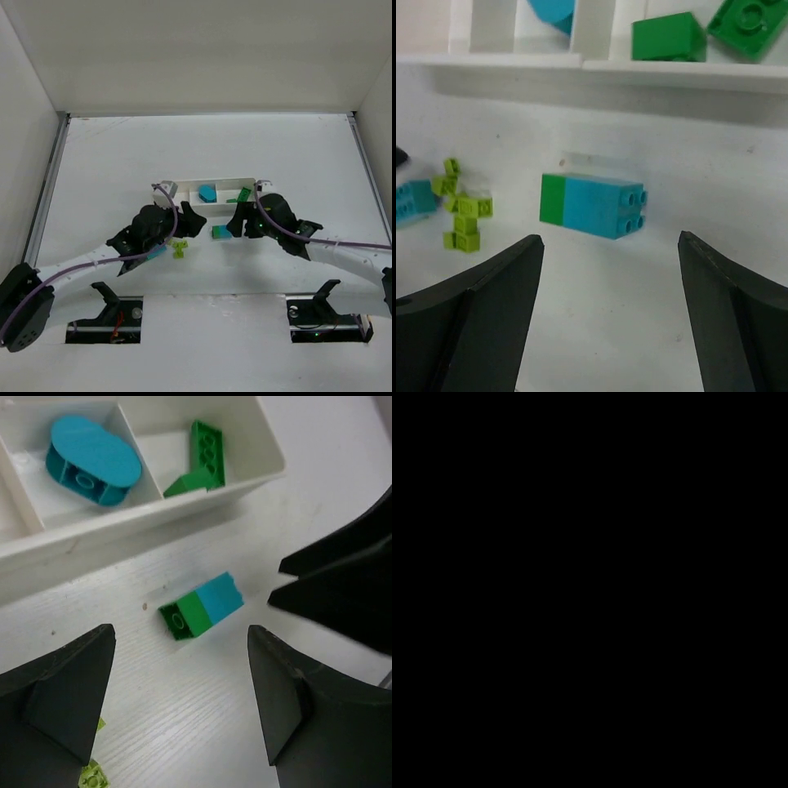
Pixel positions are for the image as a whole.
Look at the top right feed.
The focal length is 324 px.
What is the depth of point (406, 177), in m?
0.336
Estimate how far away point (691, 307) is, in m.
0.128
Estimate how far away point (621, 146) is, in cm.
21.2
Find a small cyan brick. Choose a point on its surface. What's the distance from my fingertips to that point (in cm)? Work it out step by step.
Where the fingertips would meet: at (609, 240), depth ≈ 14.9 cm
Small cyan brick: at (402, 201), depth ≈ 29.1 cm
Forward = object depth − fingertip depth = 29.1 − 14.9 = 14.2 cm
Right of the fingertips ≈ -19.4 cm
Down from the fingertips ≈ -1.6 cm
Distance = √(forward² + right² + down²) = √(14.2² + (-19.4)² + (-1.6)²) = 24.1 cm
